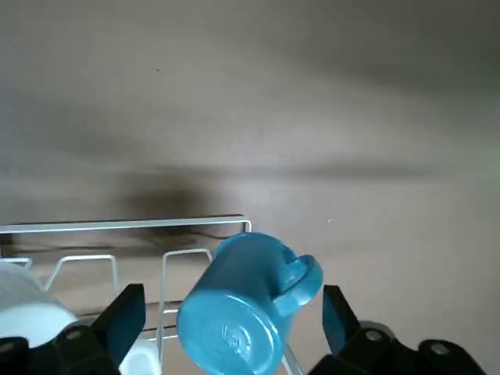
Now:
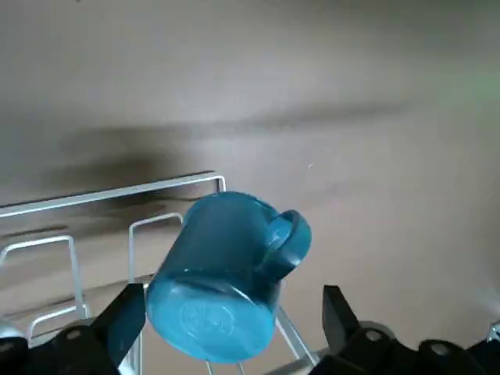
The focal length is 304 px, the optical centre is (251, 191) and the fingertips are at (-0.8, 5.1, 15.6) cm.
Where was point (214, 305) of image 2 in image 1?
[234, 327]
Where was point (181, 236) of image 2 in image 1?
[209, 268]
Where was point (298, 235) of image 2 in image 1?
[311, 276]
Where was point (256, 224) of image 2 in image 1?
[276, 263]
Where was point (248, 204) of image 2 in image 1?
[271, 245]
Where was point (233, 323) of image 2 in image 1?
[249, 343]
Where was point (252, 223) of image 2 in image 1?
[273, 261]
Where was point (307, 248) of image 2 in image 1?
[318, 288]
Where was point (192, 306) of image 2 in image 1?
[215, 327]
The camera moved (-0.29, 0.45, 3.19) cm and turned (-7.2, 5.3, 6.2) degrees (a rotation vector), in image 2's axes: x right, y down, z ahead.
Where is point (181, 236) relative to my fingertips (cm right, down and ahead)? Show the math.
In image 1: (209, 268)
Lens distortion: small
Corrected for the turn = (209, 268) rotated by (7.2, -5.3, -6.2) degrees = (188, 235)
Disparity in x = 188 - 181 = 7 px, too small to triangulate
Estimated depth ≈ 16.1 cm
Right of the camera = (x - centre x) * depth / focal length = (181 - 251) * 16.1 / 304 = -3.7 cm
Down from the camera = (y - centre y) * depth / focal length = (236 - 191) * 16.1 / 304 = 2.4 cm
Offset = (right, down, depth) - fingertips = (-3.7, 2.4, 16.1) - (-0.8, 5.1, 15.6) = (-2.9, -2.7, 0.5) cm
Between the fingers? no
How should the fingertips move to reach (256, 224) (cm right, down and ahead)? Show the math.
In image 1: (276, 263)
Lens distortion: small
Corrected for the turn = (276, 263) rotated by (7.2, -5.3, -6.2) degrees = (253, 222)
Disparity in x = 253 - 256 = -3 px, too small to triangulate
Estimated depth ≈ 16.2 cm
Right of the camera = (x - centre x) * depth / focal length = (256 - 251) * 16.2 / 304 = 0.3 cm
Down from the camera = (y - centre y) * depth / focal length = (224 - 191) * 16.2 / 304 = 1.8 cm
Offset = (right, down, depth) - fingertips = (0.3, 1.8, 16.2) - (-0.8, 5.1, 15.6) = (1.1, -3.3, 0.6) cm
Between the fingers? no
